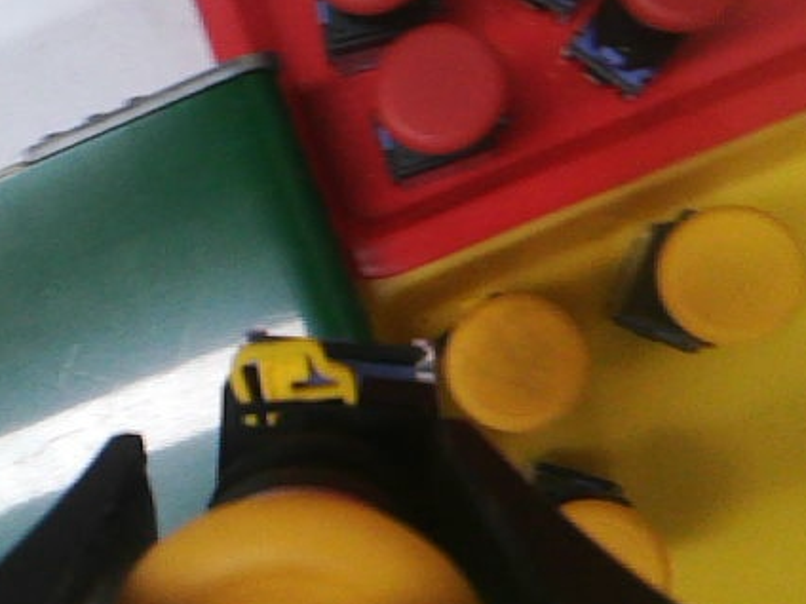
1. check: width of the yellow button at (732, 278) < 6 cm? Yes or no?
yes
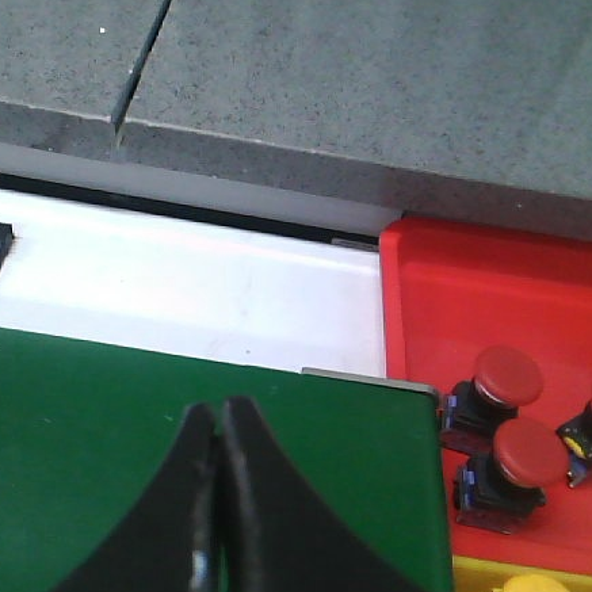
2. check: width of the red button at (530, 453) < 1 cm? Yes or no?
no
